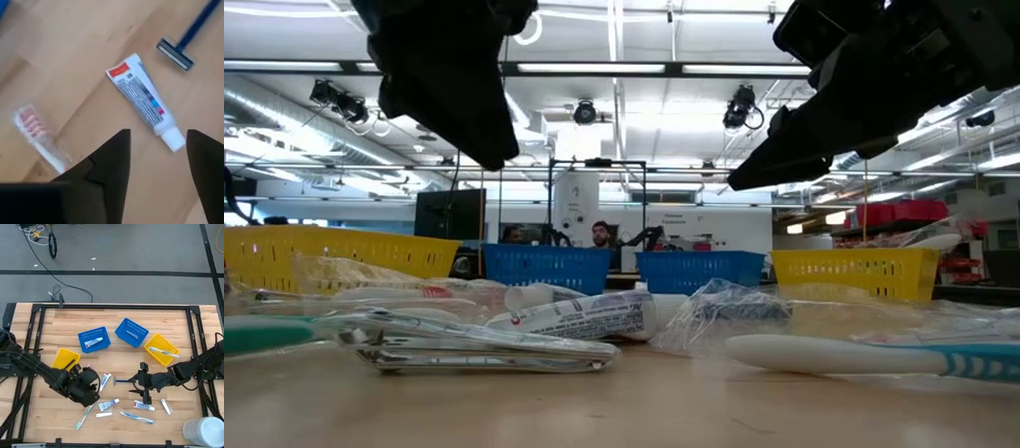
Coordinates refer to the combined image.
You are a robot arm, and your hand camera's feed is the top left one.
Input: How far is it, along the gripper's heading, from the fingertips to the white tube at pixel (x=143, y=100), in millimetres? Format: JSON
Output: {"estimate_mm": 94}
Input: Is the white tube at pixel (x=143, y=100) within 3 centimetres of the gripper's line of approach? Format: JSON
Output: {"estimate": true}
